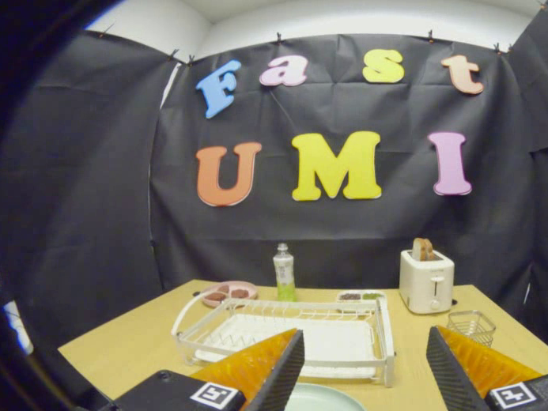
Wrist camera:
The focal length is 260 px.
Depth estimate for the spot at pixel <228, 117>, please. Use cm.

Approximately 114.2 centimeters.

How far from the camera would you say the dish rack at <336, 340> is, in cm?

I'd say 48.1 centimeters.

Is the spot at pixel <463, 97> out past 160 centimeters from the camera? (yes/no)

no

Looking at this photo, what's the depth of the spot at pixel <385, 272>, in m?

I'd estimate 0.889 meters.

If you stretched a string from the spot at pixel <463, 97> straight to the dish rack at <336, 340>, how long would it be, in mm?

It's about 1215 millimeters.

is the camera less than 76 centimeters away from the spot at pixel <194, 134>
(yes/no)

no

